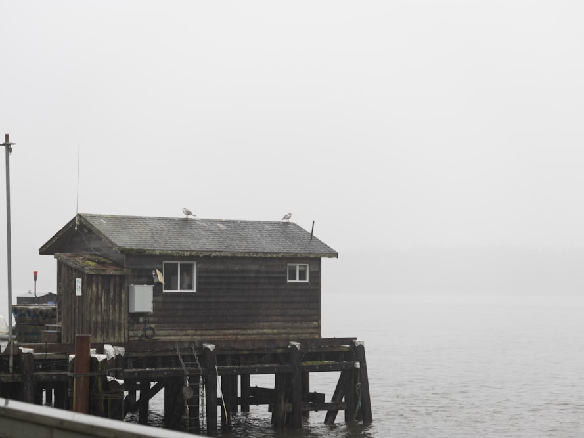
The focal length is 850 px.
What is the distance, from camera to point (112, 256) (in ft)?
91.3

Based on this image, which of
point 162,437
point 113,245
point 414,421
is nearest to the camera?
point 162,437

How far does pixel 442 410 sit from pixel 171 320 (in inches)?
793

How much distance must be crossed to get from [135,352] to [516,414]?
23.5 meters

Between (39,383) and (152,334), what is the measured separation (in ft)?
12.1

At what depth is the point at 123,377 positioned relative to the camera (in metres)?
24.5

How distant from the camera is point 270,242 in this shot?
99.4ft

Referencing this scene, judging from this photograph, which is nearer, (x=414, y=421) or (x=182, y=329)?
(x=182, y=329)

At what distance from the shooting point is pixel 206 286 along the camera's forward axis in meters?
28.3

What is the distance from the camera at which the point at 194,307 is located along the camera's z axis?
27988 millimetres

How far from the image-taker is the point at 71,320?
27.2 m

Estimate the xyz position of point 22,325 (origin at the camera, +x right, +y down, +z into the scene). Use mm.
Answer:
(-9386, 3710, 29511)

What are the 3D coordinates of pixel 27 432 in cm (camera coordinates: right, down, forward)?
(-173, 140, 554)

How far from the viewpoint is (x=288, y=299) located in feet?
97.7

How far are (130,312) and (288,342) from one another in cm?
535

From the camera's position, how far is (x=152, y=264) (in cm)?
2743

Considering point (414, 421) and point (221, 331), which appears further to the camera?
point (414, 421)

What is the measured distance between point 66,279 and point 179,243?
3857mm

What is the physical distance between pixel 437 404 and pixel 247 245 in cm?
2041

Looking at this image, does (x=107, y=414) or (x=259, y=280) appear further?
(x=259, y=280)

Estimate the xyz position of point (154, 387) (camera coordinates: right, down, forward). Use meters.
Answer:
(-4.60, 5.66, 28.38)

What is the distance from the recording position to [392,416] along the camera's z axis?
1551 inches

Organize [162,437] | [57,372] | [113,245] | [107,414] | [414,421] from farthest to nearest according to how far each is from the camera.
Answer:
[414,421]
[113,245]
[57,372]
[107,414]
[162,437]
